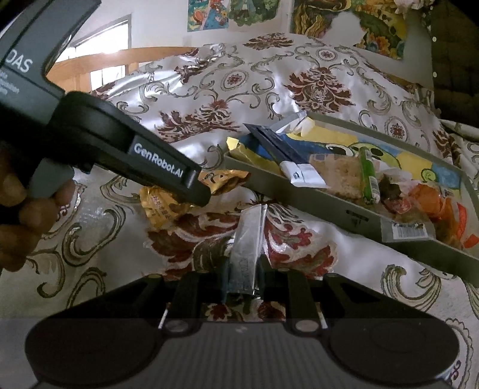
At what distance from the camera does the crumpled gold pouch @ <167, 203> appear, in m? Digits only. 0.174
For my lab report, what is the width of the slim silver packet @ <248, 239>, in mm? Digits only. 20
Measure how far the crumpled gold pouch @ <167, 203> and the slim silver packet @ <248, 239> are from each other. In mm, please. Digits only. 75
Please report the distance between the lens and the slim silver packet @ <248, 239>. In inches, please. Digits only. 5.8
